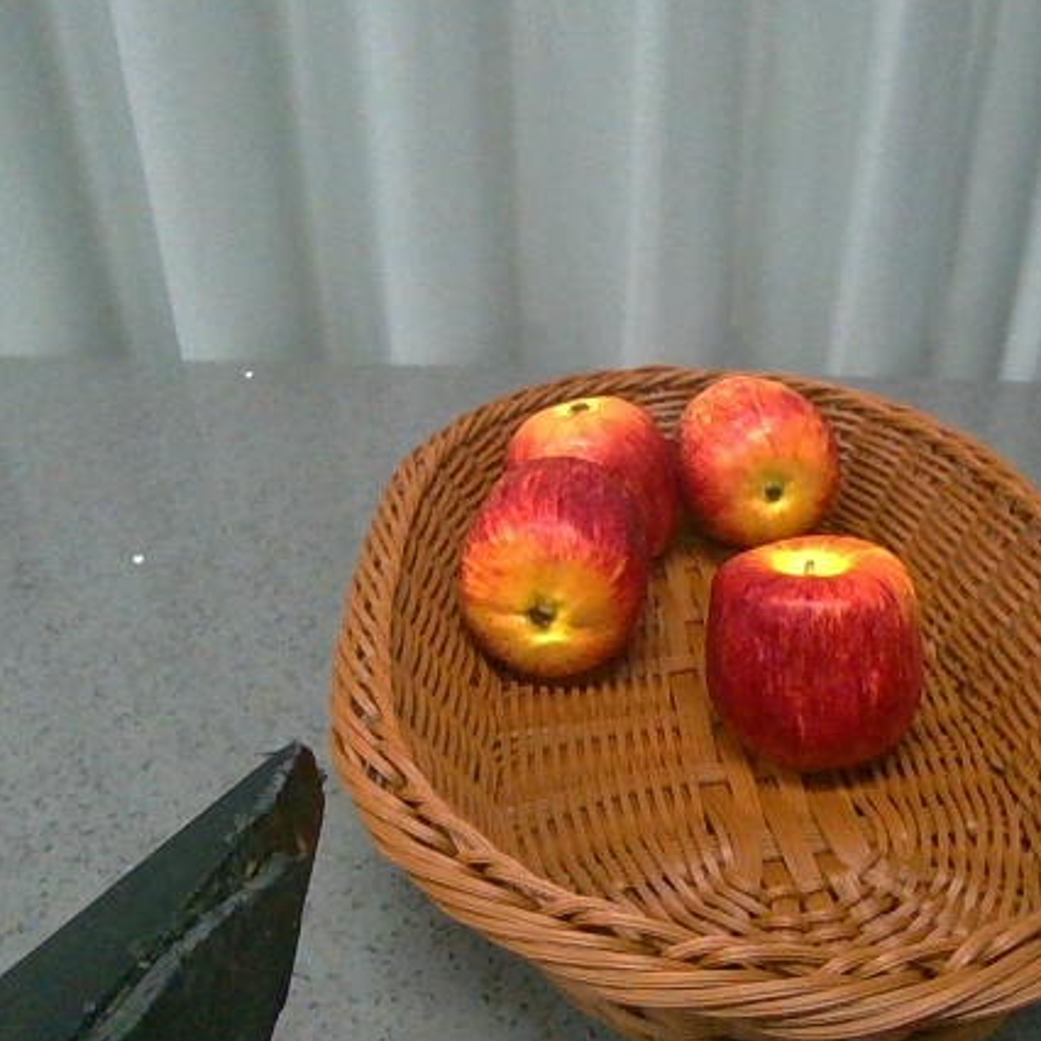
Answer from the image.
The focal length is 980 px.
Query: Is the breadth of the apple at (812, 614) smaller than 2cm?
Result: no
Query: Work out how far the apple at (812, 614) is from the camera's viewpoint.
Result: 26.9cm
